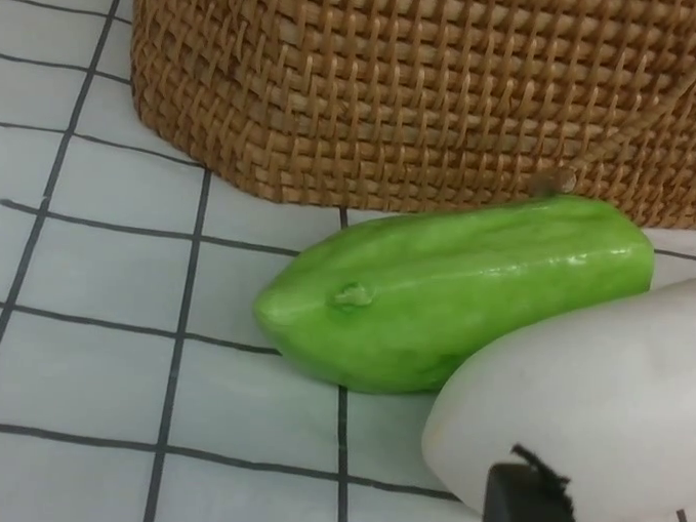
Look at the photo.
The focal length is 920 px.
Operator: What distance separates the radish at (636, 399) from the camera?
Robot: 212 millimeters.
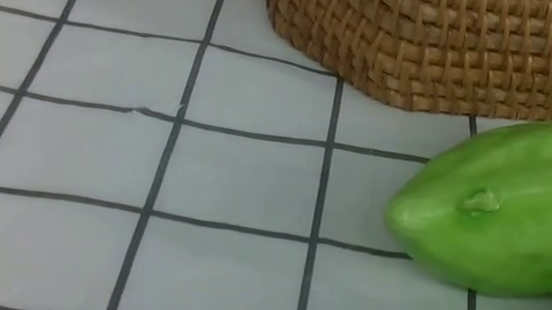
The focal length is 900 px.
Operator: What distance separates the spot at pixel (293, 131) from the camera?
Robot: 287 millimeters.
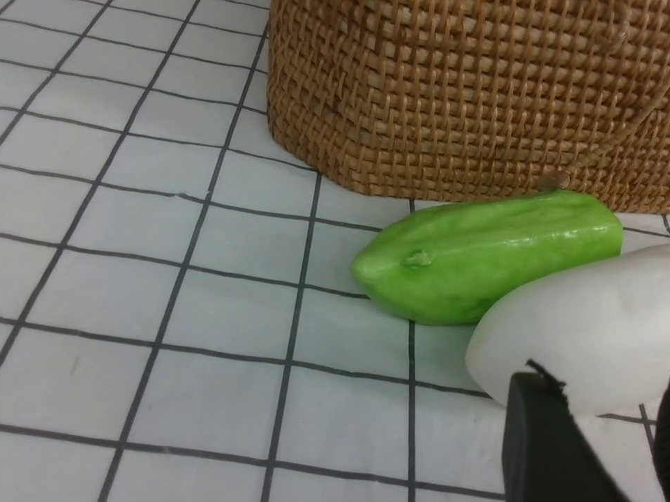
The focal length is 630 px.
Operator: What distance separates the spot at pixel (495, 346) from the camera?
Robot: 213 millimeters.
